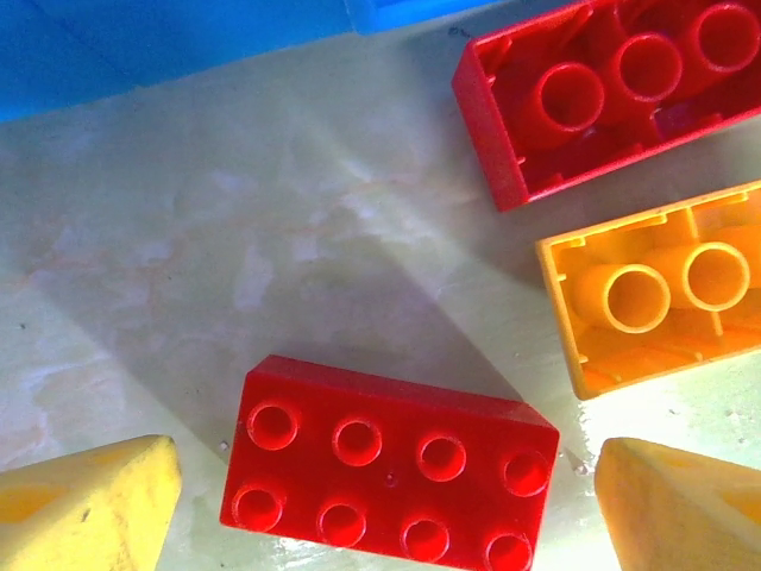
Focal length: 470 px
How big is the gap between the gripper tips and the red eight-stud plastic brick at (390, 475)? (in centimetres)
1.1 cm.

